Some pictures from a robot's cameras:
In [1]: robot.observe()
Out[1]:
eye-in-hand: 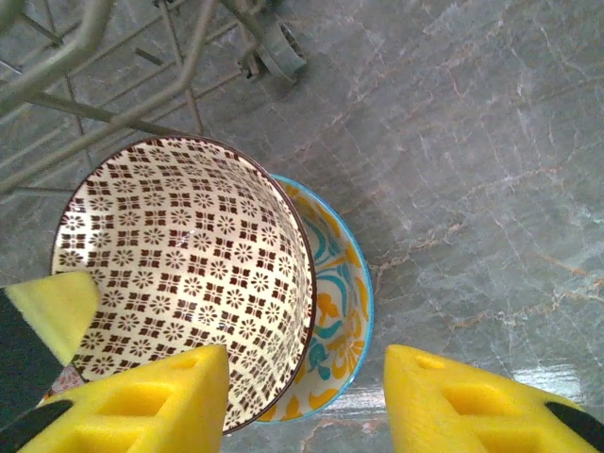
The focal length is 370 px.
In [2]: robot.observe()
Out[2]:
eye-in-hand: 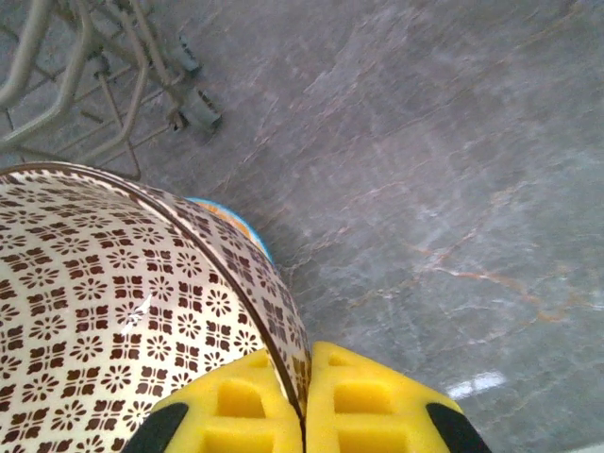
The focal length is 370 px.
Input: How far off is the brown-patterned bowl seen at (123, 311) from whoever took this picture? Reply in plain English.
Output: Somewhere near 5.2 inches.
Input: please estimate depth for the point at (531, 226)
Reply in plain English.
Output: 9.2 inches.
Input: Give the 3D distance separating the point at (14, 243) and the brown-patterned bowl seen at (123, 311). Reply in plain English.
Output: Roughly 1.6 inches.
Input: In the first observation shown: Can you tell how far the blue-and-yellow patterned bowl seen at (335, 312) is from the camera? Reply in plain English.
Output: 8.0 inches or so.
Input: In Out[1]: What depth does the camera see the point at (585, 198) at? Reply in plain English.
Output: Estimated at 6.8 inches.
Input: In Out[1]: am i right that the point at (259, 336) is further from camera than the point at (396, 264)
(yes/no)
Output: no
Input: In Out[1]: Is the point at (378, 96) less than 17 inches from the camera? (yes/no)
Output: yes
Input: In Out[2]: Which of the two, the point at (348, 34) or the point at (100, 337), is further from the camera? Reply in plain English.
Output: The point at (348, 34) is more distant.
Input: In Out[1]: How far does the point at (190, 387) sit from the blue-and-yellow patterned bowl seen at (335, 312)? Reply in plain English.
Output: It's about 5.6 inches.
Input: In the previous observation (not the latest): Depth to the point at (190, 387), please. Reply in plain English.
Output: 2.7 inches or so.
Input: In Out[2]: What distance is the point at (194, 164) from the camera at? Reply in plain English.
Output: 11.3 inches.
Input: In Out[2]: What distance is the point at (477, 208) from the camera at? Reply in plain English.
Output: I'd say 9.5 inches.
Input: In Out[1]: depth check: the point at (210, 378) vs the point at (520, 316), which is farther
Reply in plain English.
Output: The point at (520, 316) sits farther back.
